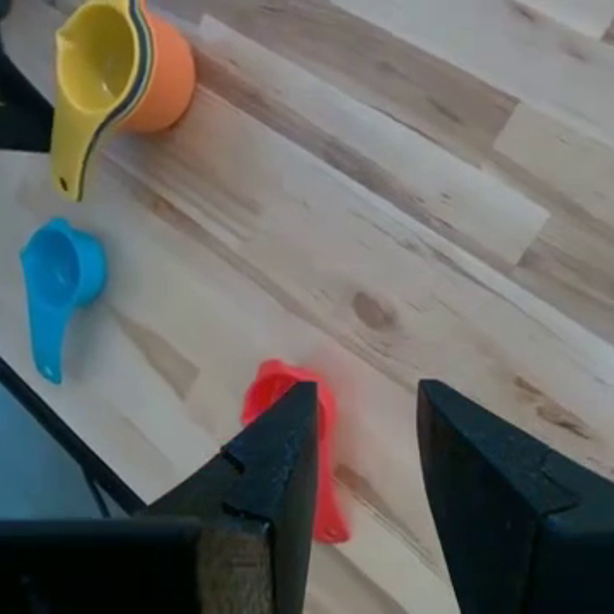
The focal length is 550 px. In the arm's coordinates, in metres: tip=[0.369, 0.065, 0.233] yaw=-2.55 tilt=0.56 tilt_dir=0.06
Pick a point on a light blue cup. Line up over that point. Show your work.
Light blue cup: at (62, 253)
Where the gripper would land: (535, 309)
Offset right in the image ≈ -0.346 m
Offset up in the image ≈ 0.032 m
Image right, in the arm's axes = (cos(yaw), sin(yaw)) = (cos(-2.55), sin(-2.55)) = (-0.830, -0.558)
Image up, in the arm's axes = (-sin(yaw), cos(yaw)) = (0.558, -0.830)
Move = offset right · image right + offset up · image up = -0.346 · (-0.830, -0.558) + 0.032 · (0.558, -0.830) = (0.305, 0.167) m
Target = tip + move = (0.369, 0.065) + (0.305, 0.167) = (0.674, 0.232) m
Length of the move = √(0.305² + 0.167²) = 0.348 m
Lined up before moving (within 0.02 m)? 0.348 ≥ 0.02, so no
